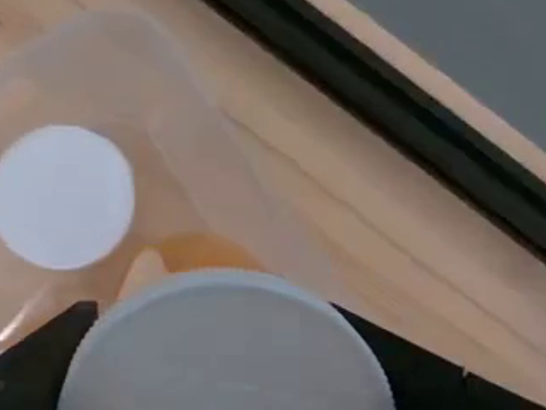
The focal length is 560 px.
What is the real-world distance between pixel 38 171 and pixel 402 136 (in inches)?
6.14

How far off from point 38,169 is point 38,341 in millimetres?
96

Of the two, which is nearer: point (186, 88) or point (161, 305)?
point (161, 305)

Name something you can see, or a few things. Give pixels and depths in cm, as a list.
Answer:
- white cap (224, 405): 6.9 cm

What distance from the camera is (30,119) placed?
0.230m

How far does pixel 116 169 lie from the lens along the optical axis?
0.167 meters

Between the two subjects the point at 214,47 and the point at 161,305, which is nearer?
the point at 161,305

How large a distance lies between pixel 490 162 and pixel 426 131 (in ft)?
0.093

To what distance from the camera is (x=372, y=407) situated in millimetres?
75

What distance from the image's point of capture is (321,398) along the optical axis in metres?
0.072

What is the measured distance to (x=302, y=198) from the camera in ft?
0.827

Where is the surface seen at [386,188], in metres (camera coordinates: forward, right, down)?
(0.261, 0.048, -0.007)

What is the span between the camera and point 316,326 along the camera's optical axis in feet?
0.238

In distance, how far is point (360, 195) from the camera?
258 mm

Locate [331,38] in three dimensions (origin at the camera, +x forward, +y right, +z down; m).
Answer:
(0.242, 0.022, -0.068)

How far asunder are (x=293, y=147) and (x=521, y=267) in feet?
0.373

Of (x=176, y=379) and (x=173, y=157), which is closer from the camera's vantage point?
(x=176, y=379)

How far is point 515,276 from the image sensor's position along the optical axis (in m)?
0.270
